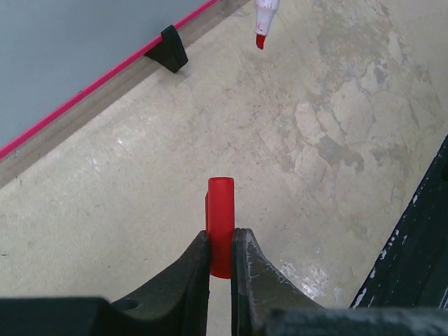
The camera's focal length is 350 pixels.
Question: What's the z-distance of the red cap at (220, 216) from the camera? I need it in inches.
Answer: 5.6

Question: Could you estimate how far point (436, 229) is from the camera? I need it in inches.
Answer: 11.4

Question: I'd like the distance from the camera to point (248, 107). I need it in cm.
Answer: 29.8

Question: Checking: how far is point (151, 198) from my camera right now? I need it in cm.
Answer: 24.3

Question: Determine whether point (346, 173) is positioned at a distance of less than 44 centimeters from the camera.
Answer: Yep.

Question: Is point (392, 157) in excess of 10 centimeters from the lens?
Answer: Yep.

